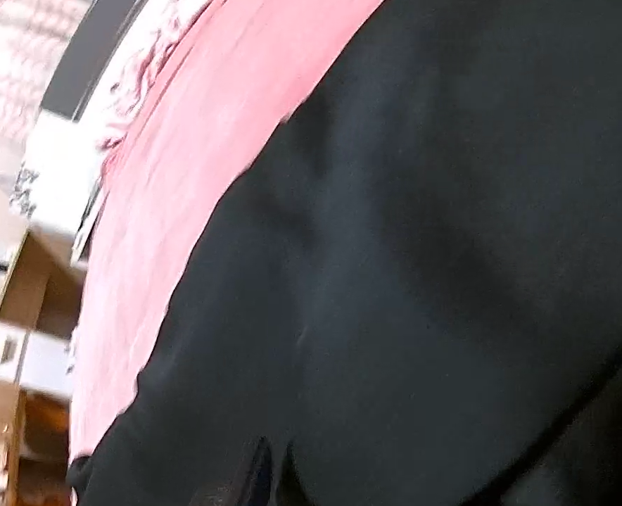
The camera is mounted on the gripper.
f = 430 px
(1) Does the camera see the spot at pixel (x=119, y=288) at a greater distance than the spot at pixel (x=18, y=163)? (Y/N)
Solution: N
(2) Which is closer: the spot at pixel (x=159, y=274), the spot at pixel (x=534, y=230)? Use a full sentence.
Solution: Looking at the spot at pixel (x=159, y=274) and the spot at pixel (x=534, y=230), what sits nearer the lens is the spot at pixel (x=534, y=230).
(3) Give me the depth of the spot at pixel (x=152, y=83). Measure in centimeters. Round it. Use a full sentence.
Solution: The camera sees the spot at pixel (x=152, y=83) at a depth of 127 cm.
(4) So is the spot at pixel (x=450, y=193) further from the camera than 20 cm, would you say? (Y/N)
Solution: N
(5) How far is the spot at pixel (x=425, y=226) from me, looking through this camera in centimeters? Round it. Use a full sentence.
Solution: Measured from the camera, the spot at pixel (x=425, y=226) is 11 cm away.
